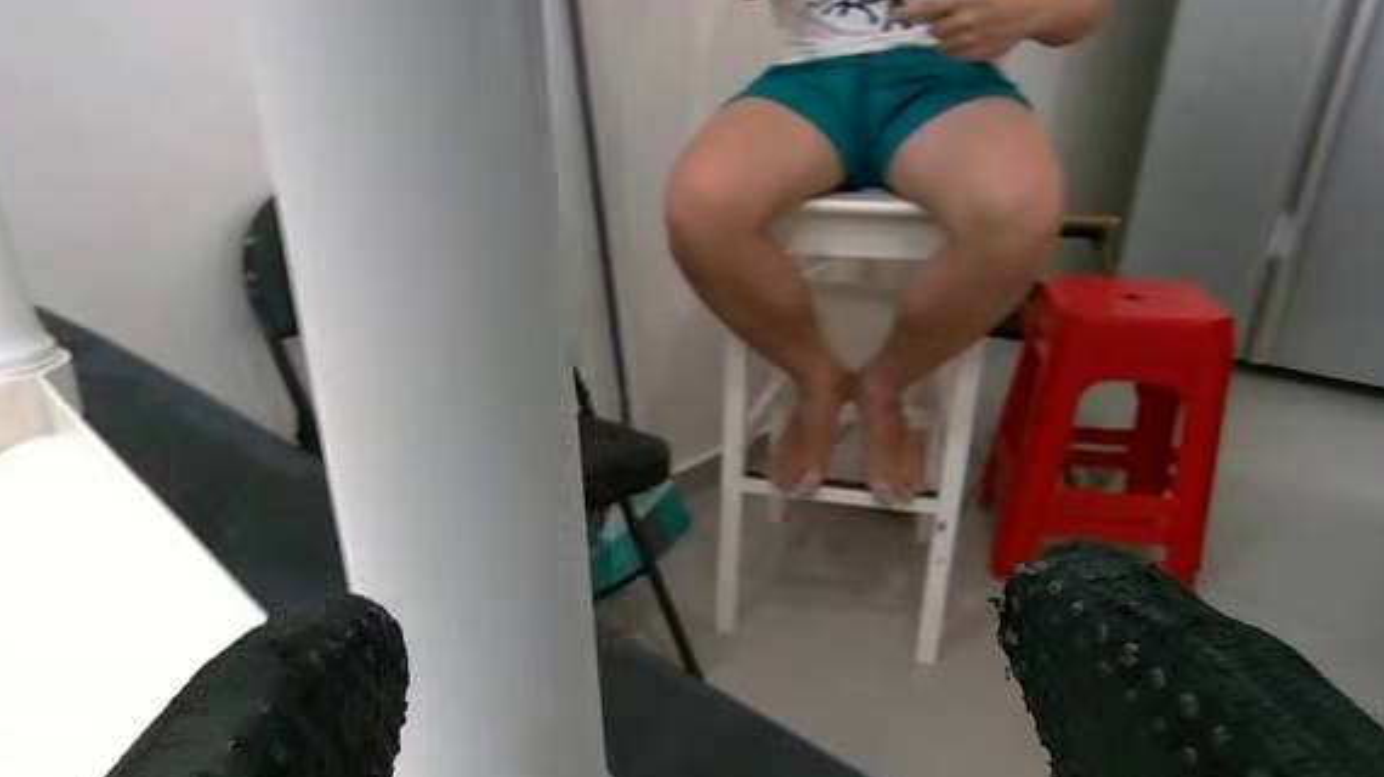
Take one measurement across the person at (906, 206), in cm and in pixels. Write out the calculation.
Actual size ≈ 40.2 cm
Endpoints: (682, 158), (1057, 239)
Size in pixels = √((1057 - 682)² + (239 - 158)²) = 384 px
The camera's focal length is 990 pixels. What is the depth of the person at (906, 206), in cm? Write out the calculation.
Distance = focal length × actual size / size in pixels = 990 × 40.2 / 384 = 103.6 cm
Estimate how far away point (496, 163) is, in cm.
14.0
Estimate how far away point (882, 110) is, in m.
1.033
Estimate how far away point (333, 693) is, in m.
0.082
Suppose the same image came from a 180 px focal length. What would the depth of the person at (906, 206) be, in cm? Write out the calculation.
Distance = focal length × actual size / size in pixels = 180 × 40.2 / 384 = 18.8 cm
